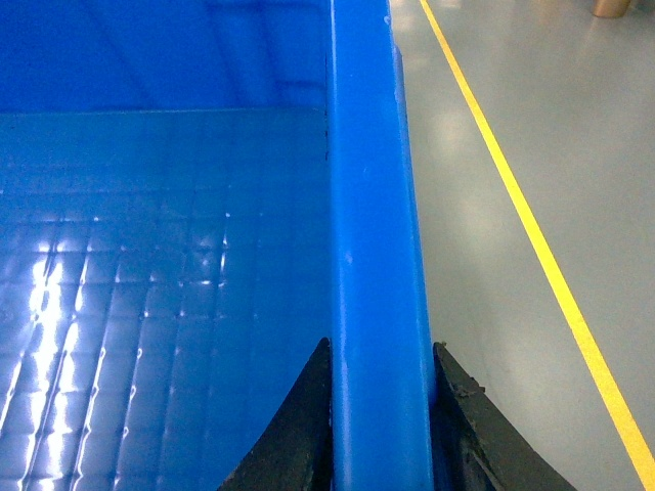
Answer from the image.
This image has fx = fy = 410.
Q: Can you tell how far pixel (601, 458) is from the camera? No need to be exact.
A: About 40 inches from the camera.
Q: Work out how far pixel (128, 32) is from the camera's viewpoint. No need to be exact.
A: Close to 9 inches.
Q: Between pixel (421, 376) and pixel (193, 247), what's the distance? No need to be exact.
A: It's about 8 inches.
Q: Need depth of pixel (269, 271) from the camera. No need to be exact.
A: Looks like 10 inches.
